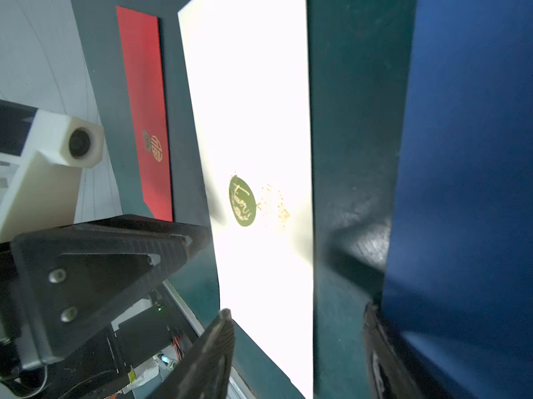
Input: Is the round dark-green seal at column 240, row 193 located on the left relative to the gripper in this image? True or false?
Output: true
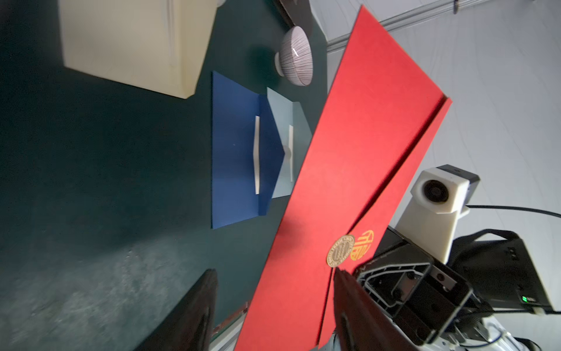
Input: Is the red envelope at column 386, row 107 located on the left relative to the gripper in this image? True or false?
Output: false
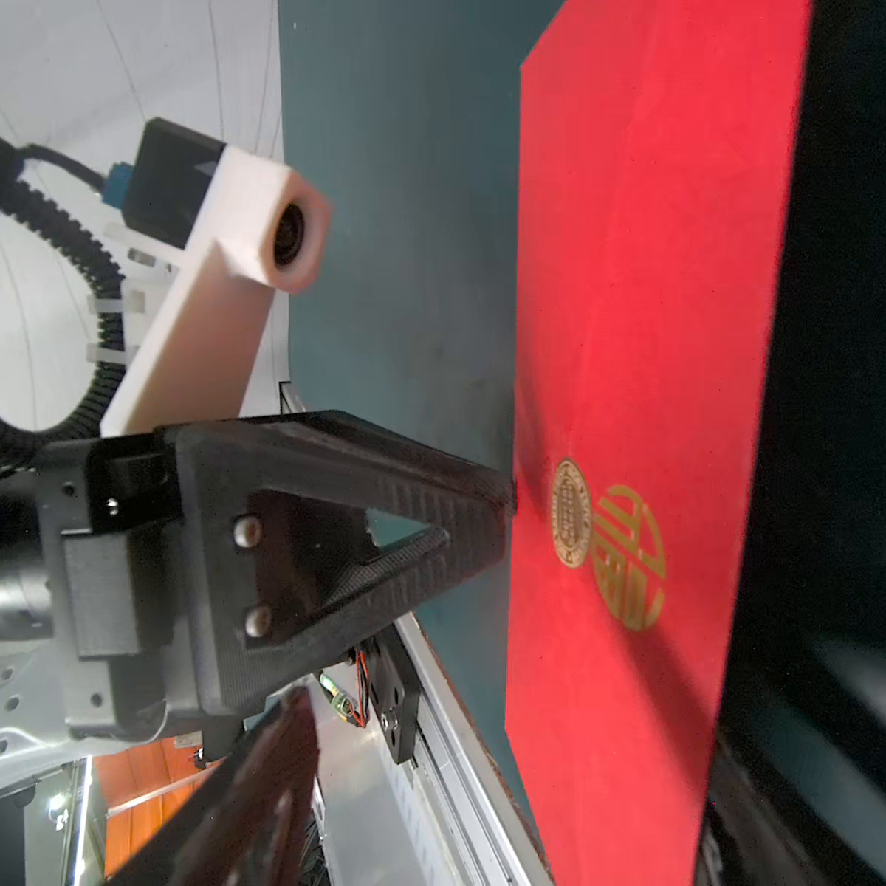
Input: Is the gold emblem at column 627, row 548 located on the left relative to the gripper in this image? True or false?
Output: false
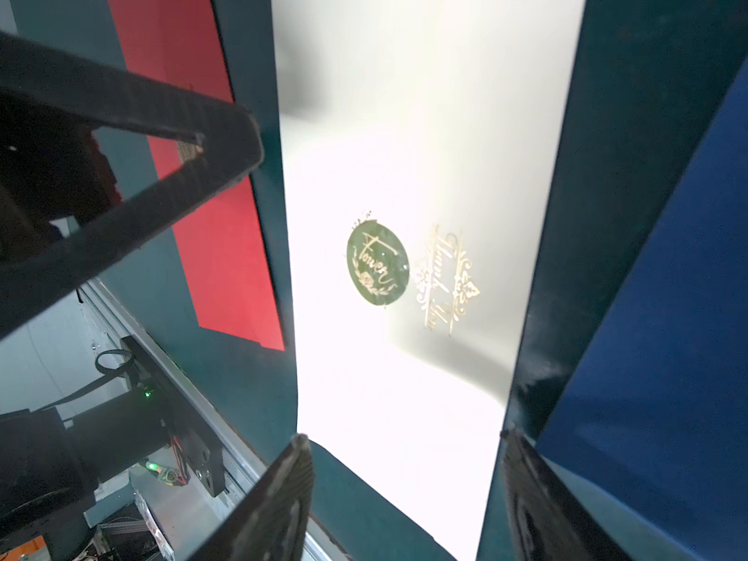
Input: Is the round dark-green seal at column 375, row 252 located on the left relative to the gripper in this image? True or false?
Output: true
